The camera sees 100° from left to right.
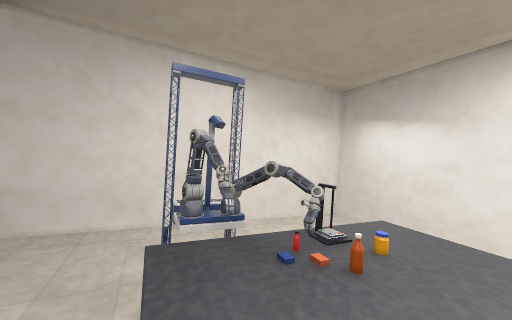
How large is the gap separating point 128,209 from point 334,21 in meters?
4.095

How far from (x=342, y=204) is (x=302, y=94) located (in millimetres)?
2826

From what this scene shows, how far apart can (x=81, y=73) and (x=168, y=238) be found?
10.049ft

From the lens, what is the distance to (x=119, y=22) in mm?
3109

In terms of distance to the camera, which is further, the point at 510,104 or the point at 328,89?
the point at 328,89

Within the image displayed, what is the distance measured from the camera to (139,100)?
139.96 inches

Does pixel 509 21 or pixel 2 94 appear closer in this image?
pixel 509 21

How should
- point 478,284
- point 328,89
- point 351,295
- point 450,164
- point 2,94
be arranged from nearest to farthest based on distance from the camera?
point 351,295, point 478,284, point 2,94, point 450,164, point 328,89

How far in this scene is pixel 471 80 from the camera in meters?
3.285

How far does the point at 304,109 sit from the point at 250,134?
4.909ft

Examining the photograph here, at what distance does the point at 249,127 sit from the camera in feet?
14.510

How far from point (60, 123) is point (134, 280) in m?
2.550

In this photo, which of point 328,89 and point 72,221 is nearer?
point 72,221

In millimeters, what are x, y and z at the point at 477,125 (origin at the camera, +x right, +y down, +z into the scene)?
(3258, -508, 3199)

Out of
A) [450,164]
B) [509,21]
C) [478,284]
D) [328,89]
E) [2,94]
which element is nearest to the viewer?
[478,284]

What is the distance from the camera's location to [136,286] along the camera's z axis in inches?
81.49

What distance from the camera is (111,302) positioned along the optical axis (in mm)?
1834

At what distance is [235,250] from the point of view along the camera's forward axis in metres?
1.195

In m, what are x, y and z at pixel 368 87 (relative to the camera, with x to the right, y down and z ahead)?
(2.516, -1.621, 4.862)

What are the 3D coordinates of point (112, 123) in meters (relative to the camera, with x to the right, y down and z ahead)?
(-2.248, -0.572, 3.406)

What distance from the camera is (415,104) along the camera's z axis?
13.029ft

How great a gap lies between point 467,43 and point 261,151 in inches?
140.28

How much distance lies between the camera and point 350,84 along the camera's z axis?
4983 millimetres
